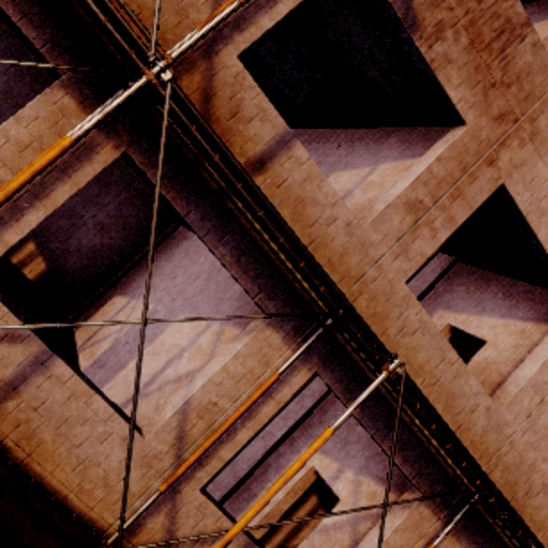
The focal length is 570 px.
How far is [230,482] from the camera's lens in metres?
12.9

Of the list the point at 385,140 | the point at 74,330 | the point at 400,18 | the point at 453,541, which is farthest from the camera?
the point at 74,330

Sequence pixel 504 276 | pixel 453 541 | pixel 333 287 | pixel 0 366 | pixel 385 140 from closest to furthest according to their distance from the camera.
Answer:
pixel 333 287
pixel 0 366
pixel 453 541
pixel 385 140
pixel 504 276

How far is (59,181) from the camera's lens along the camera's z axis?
6368mm

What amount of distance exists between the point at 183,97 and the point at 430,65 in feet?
14.3

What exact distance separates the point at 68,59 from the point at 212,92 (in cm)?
172

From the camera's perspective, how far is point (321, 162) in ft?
39.8

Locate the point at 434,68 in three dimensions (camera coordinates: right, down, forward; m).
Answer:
(2.24, -2.92, 7.89)

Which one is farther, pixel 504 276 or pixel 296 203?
pixel 504 276

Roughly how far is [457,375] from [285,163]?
4368 mm

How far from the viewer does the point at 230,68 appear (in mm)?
6797

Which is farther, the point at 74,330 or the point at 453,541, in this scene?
the point at 74,330

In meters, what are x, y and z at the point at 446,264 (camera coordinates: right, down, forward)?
(3.96, -0.33, 13.65)

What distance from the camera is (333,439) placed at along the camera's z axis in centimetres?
1212

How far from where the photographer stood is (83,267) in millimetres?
14490

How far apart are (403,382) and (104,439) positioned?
3.69 m

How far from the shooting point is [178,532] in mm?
8017

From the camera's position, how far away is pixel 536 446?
33.5 feet

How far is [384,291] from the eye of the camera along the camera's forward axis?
840 cm

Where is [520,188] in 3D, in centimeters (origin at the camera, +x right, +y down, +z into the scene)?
(375, -137, 893)

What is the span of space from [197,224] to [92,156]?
1532 millimetres

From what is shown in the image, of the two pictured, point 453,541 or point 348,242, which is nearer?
point 348,242

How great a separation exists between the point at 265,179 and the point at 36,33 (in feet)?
10.6
